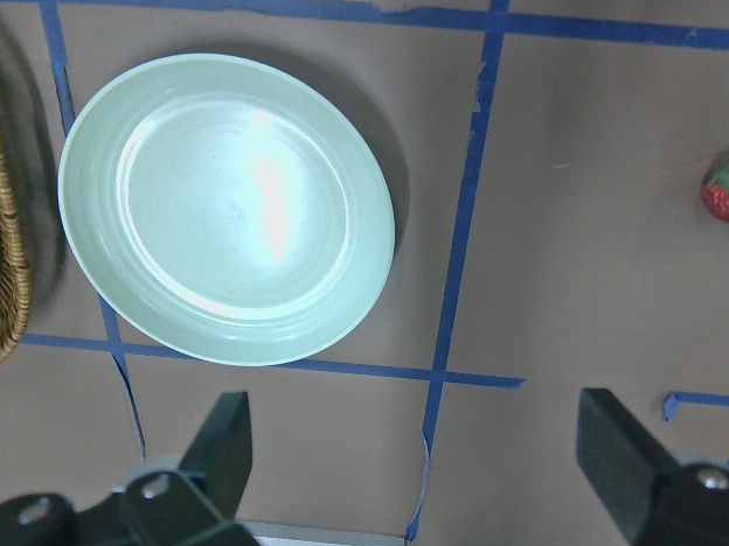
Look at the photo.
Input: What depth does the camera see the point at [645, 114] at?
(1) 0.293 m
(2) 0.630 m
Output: (1) 0.293 m
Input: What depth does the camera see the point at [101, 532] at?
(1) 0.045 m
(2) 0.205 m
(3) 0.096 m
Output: (3) 0.096 m
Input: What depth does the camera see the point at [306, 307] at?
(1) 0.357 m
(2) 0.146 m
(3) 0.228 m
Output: (1) 0.357 m
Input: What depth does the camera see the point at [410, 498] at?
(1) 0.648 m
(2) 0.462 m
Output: (2) 0.462 m
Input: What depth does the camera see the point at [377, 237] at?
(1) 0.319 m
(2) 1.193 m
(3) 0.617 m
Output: (1) 0.319 m
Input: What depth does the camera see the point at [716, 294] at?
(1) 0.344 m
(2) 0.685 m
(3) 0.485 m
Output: (1) 0.344 m
